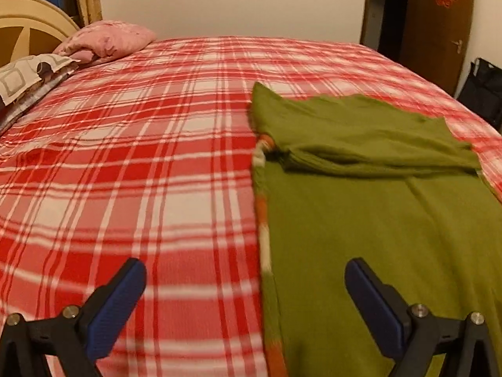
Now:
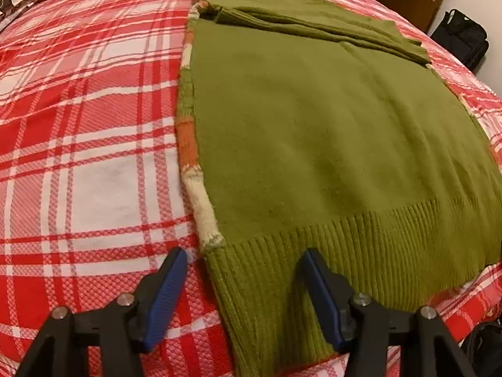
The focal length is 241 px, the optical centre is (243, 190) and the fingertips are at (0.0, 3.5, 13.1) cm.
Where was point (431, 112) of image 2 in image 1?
[483, 251]
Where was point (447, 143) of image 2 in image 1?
[492, 285]
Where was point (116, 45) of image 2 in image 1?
[177, 200]
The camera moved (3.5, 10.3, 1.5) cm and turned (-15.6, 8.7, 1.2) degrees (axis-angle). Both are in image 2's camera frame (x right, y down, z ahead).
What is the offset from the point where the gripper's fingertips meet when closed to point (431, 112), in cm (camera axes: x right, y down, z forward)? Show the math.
In image 1: (483, 251)
Lens distortion: too large to triangulate
Depth ≈ 19.8 cm
Right of the camera ≈ 21.0 cm
Down from the camera ≈ -8.8 cm
From the fingertips = (right, down, depth) − fingertips = (21.0, -8.8, 19.8) − (0.0, 3.5, 13.1) = (21.0, -12.3, 6.7) cm
Between the fingers? no
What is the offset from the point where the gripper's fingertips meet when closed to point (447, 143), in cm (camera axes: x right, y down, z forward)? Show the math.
In image 1: (492, 285)
Lens distortion: too large to triangulate
Depth ≈ 17.8 cm
Right of the camera ≈ 21.1 cm
Down from the camera ≈ -4.9 cm
From the fingertips = (right, down, depth) − fingertips = (21.1, -4.9, 17.8) − (0.0, 3.5, 13.1) = (21.1, -8.4, 4.7) cm
Between the fingers? no
